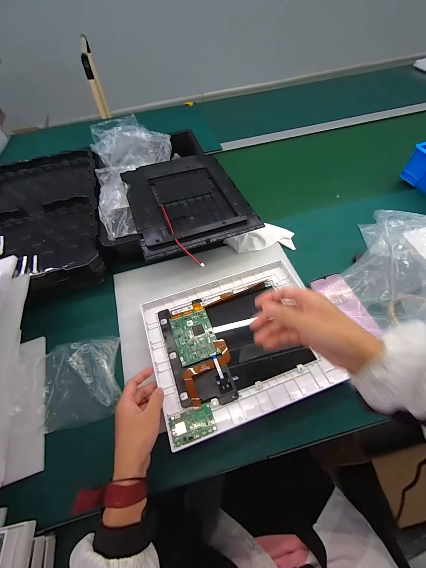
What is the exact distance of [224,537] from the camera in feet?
1.539

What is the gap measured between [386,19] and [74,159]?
6.161 feet

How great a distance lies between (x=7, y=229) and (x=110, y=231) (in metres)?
0.265

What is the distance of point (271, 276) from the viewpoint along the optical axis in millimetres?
520

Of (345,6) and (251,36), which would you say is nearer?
(345,6)

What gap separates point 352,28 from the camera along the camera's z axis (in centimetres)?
155.3

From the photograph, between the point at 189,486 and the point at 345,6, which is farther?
the point at 345,6

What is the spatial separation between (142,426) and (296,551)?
0.350m

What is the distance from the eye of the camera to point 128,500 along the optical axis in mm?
275

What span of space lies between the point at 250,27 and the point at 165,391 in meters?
2.530

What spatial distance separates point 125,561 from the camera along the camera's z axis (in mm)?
260

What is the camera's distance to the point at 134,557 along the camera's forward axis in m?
0.266

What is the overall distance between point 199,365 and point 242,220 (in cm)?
29.1

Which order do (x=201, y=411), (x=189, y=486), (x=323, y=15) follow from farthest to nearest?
1. (x=323, y=15)
2. (x=189, y=486)
3. (x=201, y=411)

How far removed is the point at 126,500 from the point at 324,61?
246.0 centimetres

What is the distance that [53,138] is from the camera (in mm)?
1136

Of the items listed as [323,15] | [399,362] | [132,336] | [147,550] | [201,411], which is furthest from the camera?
[323,15]

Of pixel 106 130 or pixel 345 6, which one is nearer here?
pixel 106 130

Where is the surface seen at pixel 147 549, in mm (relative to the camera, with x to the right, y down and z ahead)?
(-74, 302, 286)

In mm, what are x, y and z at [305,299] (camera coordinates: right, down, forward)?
(105, 17, 285)

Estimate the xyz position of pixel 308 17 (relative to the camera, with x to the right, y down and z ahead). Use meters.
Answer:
(0.635, -1.762, 1.668)

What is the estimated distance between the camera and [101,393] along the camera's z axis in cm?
41.3

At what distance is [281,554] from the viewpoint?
41.4 centimetres
